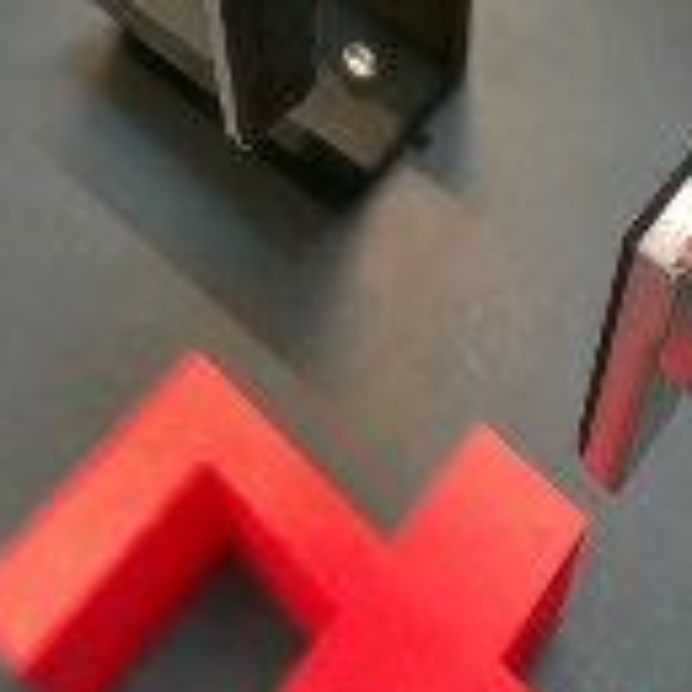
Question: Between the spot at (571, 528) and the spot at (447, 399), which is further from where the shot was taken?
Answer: spot at (447, 399)

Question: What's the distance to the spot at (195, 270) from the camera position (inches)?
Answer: 10.4

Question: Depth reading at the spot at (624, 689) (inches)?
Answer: 7.6

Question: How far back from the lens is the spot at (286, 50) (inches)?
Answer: 7.2

